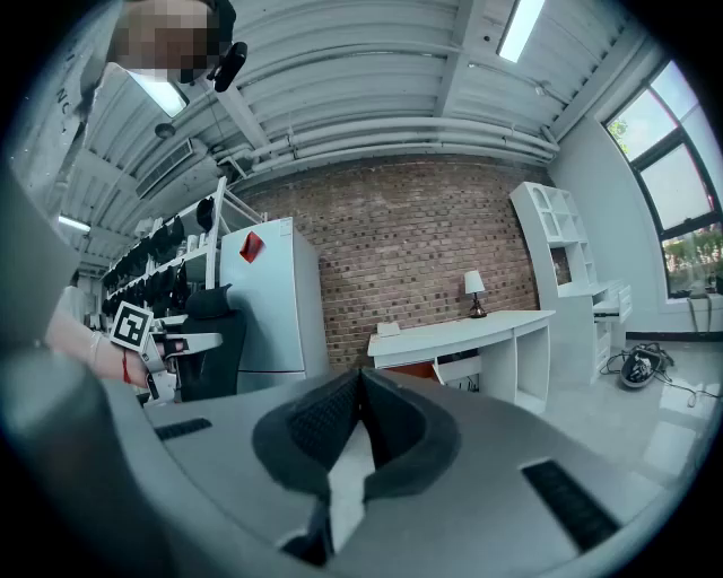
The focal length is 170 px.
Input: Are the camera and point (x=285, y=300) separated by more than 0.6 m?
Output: yes
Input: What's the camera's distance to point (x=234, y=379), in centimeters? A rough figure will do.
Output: About 58 cm.
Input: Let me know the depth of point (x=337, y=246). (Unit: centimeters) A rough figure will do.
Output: It's roughly 147 cm from the lens.
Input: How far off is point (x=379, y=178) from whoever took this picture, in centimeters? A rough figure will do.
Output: About 153 cm.
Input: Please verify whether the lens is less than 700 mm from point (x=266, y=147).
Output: no
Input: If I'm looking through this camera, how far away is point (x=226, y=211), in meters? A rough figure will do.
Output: Estimated at 1.03 m.
